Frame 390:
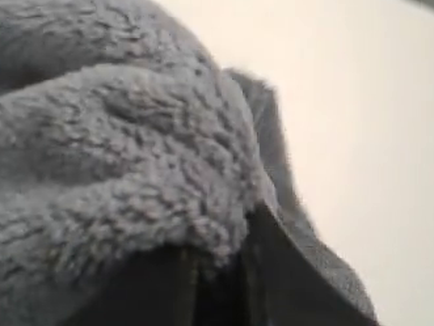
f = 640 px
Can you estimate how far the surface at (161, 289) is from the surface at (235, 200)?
3 centimeters
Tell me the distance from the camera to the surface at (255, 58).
38 centimeters
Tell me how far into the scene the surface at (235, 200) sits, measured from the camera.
11 centimeters
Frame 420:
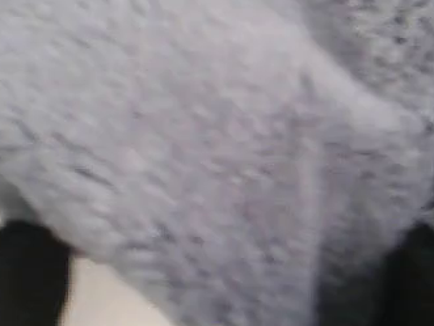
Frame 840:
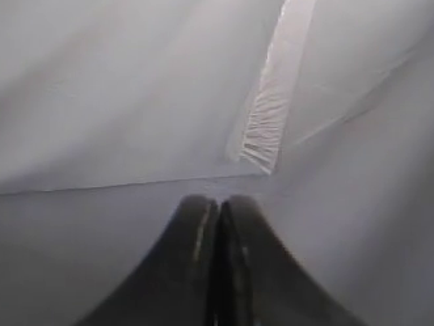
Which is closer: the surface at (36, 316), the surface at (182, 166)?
the surface at (182, 166)
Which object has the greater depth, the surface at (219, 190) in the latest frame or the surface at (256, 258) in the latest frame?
the surface at (219, 190) in the latest frame
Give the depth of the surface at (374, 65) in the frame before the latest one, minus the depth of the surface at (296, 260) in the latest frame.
-122 centimeters
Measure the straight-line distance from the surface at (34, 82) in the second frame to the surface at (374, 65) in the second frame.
5 centimeters
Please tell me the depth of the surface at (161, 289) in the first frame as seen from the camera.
8 centimeters
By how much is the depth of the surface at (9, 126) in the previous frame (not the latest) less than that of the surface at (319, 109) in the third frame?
111 centimeters
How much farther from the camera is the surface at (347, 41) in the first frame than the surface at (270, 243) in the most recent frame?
31 centimeters
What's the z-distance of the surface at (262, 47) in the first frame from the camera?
39 centimeters
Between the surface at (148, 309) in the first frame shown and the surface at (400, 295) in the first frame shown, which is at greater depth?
the surface at (400, 295) in the first frame shown
